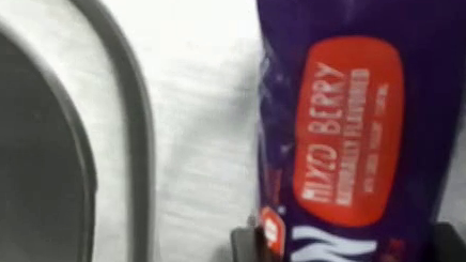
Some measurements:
width across the red label seen at (348, 123):
1.8 cm.
camera range to the red label seen at (348, 123):
13.8 cm.
